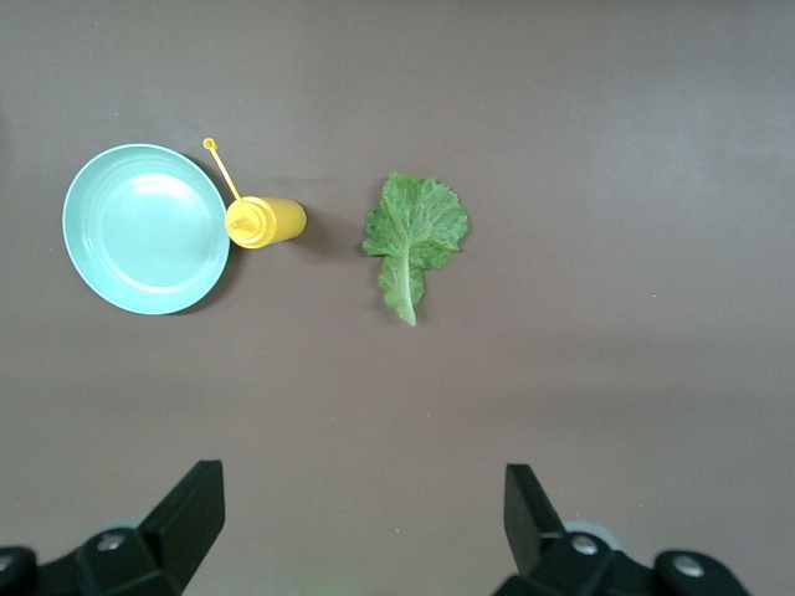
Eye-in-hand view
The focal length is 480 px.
### Please provide the camera-relative position of the yellow squeeze bottle as an (x, y, z) triple in inches, using the convention x right, y down, z forward.
[-4.7, -2.8, 17.2]

### Find x, y, z, in inches, such that the lettuce leaf is at the fingertip point plus (x, y, z) along the camera axes x right, y down, z forward.
[1.0, -5.2, 15.6]

